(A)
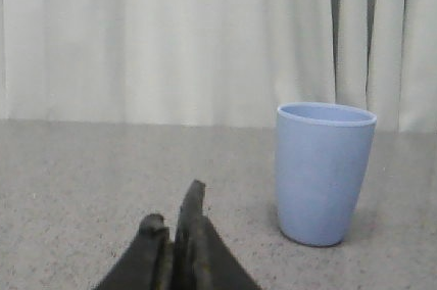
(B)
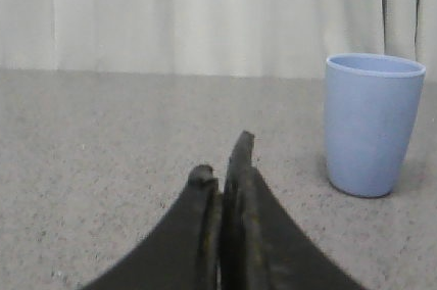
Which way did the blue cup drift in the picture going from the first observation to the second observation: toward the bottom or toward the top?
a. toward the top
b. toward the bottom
a
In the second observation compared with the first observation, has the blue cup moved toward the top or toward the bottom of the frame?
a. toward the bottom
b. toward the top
b
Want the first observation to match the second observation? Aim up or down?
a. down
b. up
a
